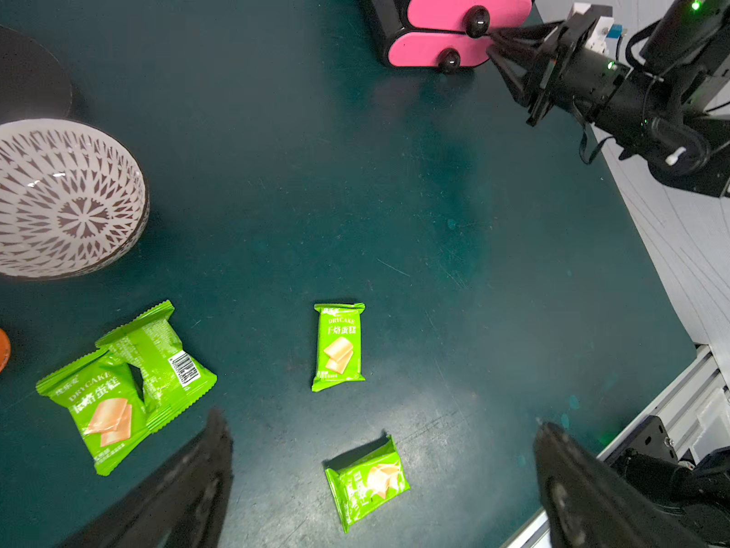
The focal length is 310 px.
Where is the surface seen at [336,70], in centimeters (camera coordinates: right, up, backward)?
(-3.5, 24.2, -38.6)

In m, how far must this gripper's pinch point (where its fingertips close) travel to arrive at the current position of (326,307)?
0.225

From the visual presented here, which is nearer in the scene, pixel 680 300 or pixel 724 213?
pixel 724 213

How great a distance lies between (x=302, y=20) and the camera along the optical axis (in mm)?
386

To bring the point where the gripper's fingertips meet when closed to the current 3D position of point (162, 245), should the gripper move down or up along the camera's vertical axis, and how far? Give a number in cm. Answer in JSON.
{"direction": "up", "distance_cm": 7.3}

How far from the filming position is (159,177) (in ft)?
0.997

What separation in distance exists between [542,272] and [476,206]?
0.132m

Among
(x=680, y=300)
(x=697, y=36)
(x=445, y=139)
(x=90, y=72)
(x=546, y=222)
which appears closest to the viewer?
(x=697, y=36)

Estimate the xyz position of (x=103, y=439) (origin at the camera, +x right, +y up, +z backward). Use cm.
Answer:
(-19.2, -11.5, -24.4)

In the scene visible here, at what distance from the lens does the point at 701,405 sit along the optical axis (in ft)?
1.518

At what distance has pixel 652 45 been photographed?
0.797ft

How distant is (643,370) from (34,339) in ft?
2.343

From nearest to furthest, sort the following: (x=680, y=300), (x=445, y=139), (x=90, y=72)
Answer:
1. (x=90, y=72)
2. (x=445, y=139)
3. (x=680, y=300)

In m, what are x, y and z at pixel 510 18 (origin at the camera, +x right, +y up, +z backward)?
(0.186, 0.304, -0.370)

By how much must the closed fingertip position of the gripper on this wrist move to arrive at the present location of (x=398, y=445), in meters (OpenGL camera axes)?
(0.030, -0.119, -0.225)

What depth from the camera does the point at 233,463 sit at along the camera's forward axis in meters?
0.279

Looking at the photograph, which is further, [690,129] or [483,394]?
[483,394]

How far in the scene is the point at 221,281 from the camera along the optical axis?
0.302 meters

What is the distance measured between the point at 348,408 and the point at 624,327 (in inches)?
17.52

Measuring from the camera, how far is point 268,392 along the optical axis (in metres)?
0.297

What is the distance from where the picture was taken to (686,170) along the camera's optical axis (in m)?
0.231

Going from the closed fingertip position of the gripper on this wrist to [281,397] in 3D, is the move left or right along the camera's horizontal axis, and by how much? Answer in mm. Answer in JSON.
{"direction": "left", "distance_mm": 84}

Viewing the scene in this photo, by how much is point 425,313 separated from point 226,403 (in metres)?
0.217

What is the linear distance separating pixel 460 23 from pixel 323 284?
0.338 meters

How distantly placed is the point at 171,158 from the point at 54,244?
0.113 meters

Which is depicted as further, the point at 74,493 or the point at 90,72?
the point at 90,72

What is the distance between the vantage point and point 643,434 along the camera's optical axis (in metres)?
0.406
